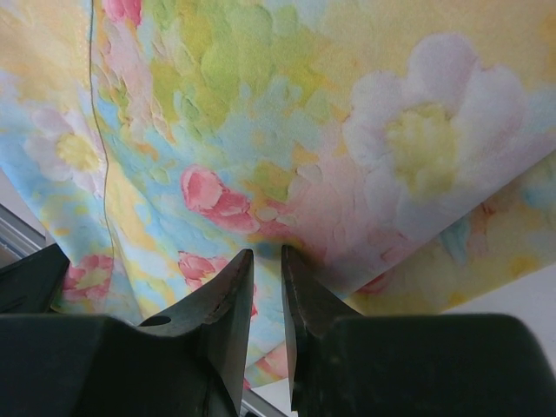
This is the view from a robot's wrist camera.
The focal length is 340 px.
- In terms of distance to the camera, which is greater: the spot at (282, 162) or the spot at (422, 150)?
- The spot at (282, 162)
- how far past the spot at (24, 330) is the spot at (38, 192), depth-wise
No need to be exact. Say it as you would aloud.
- One hundred forty-four millimetres
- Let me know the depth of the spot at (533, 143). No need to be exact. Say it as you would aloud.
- Eighty millimetres
